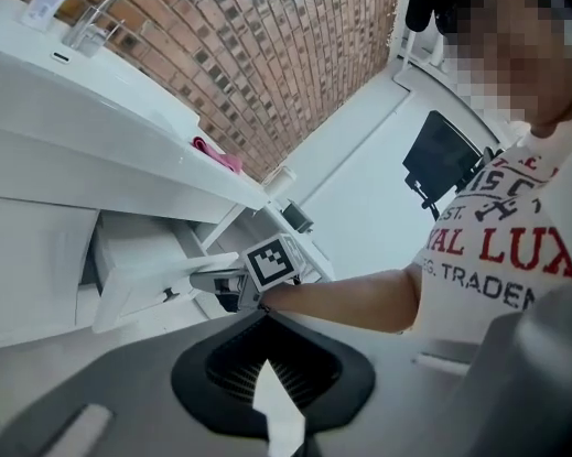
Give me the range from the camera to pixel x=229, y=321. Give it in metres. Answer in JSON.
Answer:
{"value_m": 0.083}
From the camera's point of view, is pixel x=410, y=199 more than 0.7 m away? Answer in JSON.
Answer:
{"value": true}
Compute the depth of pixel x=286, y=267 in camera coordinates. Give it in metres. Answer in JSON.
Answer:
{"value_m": 0.217}
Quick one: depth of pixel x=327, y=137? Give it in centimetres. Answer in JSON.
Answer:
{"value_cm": 150.6}
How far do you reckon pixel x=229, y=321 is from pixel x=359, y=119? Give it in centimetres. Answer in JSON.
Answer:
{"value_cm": 197.9}
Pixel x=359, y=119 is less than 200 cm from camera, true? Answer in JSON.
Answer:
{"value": true}
